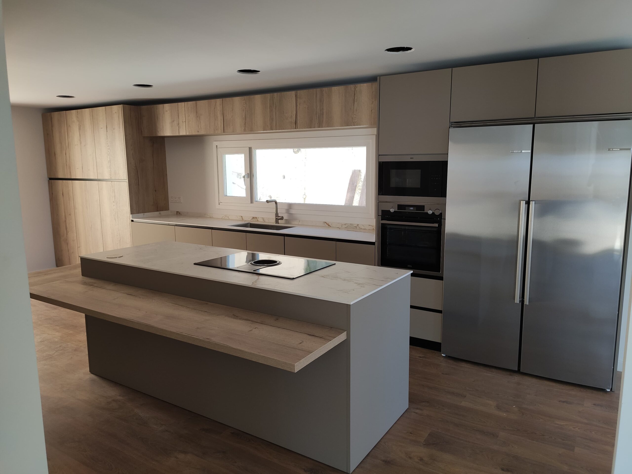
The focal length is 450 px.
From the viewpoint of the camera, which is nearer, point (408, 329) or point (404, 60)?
point (408, 329)

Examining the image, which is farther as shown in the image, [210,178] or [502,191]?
[210,178]

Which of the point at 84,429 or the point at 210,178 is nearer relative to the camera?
the point at 84,429

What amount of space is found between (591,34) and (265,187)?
3.52 meters

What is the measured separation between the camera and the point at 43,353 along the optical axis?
12.2 ft

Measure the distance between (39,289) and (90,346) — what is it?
731 millimetres

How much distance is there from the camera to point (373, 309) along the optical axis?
7.55 feet

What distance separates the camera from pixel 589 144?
292 cm

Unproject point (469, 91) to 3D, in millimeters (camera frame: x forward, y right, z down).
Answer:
(3342, 1125, -1071)

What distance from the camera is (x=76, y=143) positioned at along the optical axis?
6047mm

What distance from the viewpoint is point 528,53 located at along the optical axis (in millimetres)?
3238

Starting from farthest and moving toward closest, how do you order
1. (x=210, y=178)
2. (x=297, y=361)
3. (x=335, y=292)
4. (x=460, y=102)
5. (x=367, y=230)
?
(x=210, y=178) → (x=367, y=230) → (x=460, y=102) → (x=335, y=292) → (x=297, y=361)

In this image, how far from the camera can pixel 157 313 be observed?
2342 millimetres

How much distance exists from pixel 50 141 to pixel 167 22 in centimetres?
477

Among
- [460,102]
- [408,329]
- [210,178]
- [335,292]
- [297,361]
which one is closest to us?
[297,361]

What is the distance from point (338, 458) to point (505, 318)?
5.76 feet

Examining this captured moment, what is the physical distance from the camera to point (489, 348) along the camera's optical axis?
3432 millimetres

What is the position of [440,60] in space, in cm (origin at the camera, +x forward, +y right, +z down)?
(344, 94, -134)

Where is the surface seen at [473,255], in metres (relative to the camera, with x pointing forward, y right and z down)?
(3.40, 1.18, 0.14)

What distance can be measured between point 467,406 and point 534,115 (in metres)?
1.99

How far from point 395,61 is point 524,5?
1.29 metres

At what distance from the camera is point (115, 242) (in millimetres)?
5898

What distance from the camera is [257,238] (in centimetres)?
460
